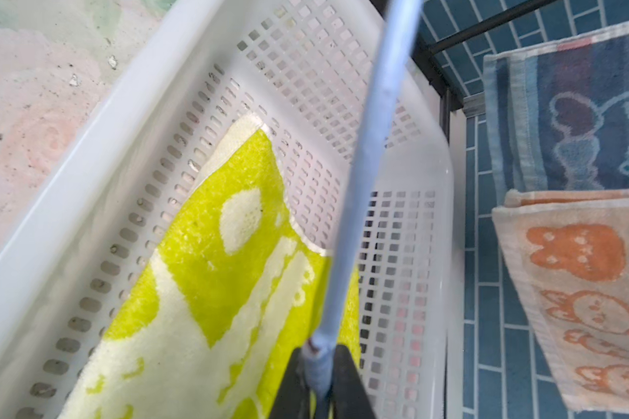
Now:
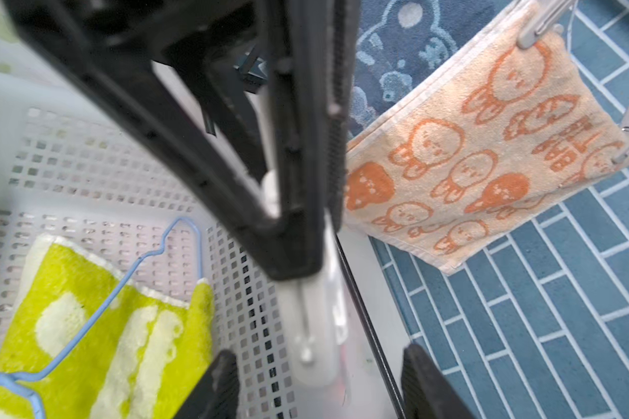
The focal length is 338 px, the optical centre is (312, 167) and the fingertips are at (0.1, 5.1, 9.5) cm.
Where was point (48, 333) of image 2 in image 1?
[229, 220]
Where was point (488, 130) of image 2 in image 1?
out of view
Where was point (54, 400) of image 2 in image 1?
[209, 292]
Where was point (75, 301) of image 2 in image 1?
[259, 202]
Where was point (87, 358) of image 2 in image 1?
[244, 265]
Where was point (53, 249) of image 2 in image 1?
[258, 135]
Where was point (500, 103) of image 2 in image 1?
out of view
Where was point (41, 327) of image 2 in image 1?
[226, 210]
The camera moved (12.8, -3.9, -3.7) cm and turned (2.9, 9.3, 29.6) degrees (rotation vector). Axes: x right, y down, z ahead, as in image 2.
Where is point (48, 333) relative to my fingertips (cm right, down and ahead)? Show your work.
Same point in image 1: (229, 220)
Lens distortion: small
Corrected for the turn = (229, 220) rotated by (-2.9, -9.3, -29.6) degrees = (214, 291)
Disparity in x = 214 - 48 = 166 px
Pixels from centre = 214 - 312 = -98 px
Depth = (focal length × move right - pixels from centre × move ahead) / disparity = (338 × 12.8 - (-98) × (-3.7)) / 166 = (4326.4 - 362.6) / 166 = 3963.8 / 166 = 23.9 cm
Right of the camera ≈ -18.8 cm
Down from the camera ≈ 11.0 cm
From the fingertips = (right, down, depth) - fingertips = (-18.8, 11.0, 23.9) - (0.1, 5.1, 9.5) = (-18.9, 5.9, 14.4) cm
If I closed now, would that point be between the fingertips? no
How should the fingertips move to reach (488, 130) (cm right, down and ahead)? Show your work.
Same point in image 1: out of view, so can't triangulate
Estimated depth ≈ 29.5 cm
Right of the camera ≈ 15.4 cm
Down from the camera ≈ -3.0 cm
From the fingertips = (right, down, depth) - fingertips = (15.4, -3.0, 29.5) - (0.1, 5.1, 9.5) = (15.3, -8.1, 20.0) cm
If I closed now, would that point be between the fingertips? no
